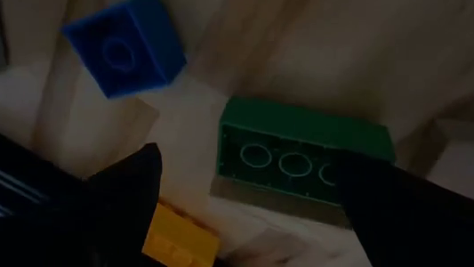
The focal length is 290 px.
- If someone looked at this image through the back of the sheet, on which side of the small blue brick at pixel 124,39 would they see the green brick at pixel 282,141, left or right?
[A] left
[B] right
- [A] left
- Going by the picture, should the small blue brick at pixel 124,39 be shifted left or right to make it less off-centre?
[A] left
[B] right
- [B] right
